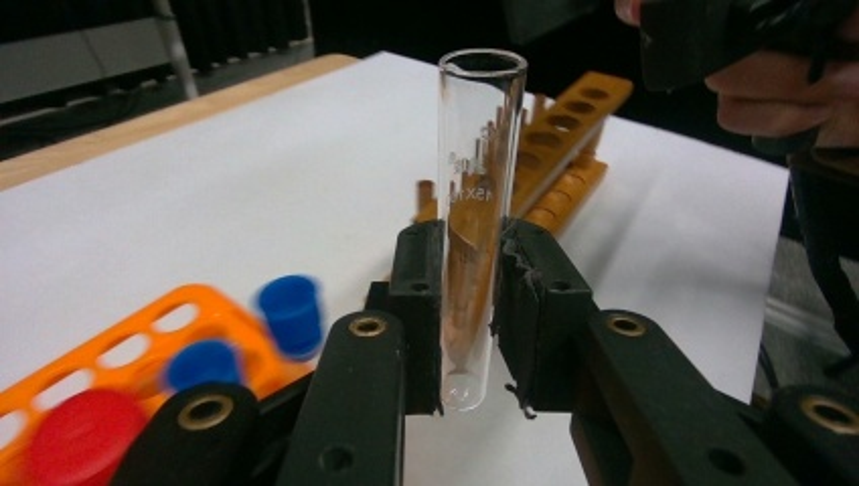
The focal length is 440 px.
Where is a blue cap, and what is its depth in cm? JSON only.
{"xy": [288, 304], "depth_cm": 11.0}
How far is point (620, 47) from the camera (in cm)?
88.2
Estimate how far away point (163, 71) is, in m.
1.956
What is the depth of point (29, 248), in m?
0.290
